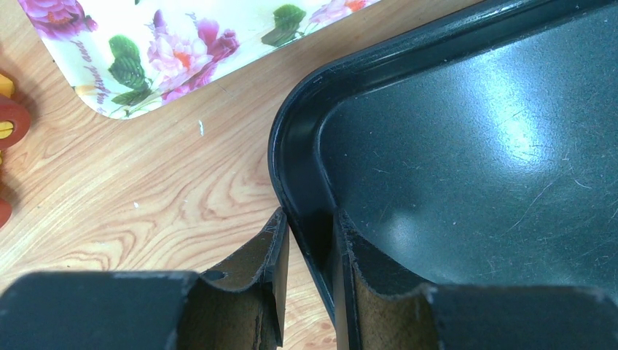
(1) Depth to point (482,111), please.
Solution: 12.6 centimetres
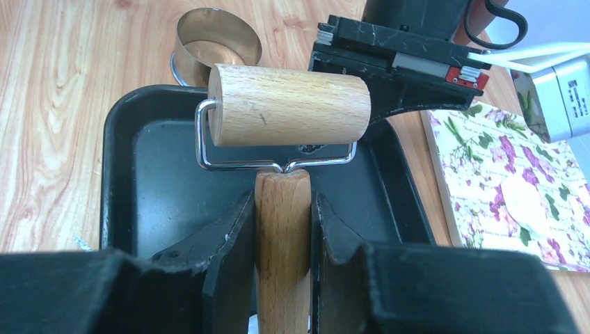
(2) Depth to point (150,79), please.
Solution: 23.1 centimetres
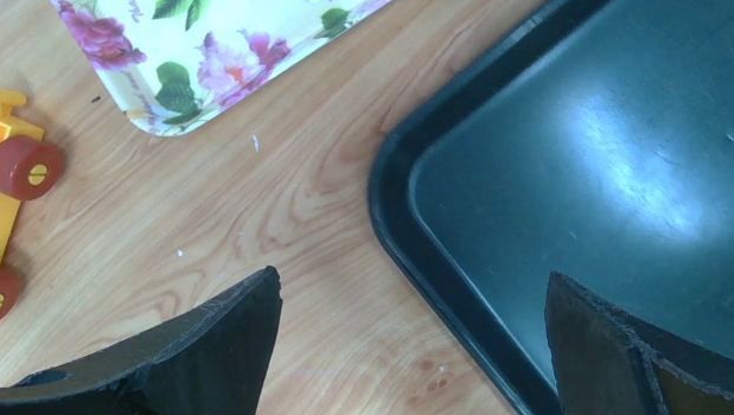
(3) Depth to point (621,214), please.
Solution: 21.4 centimetres
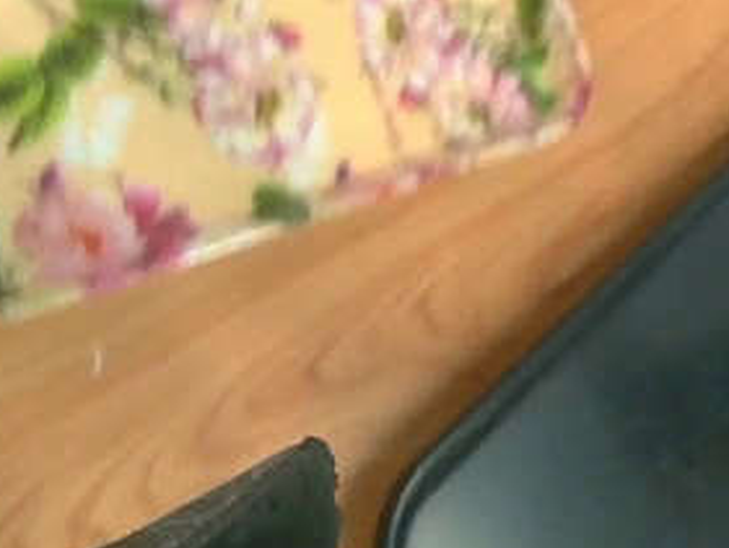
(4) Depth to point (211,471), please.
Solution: 32.3 centimetres
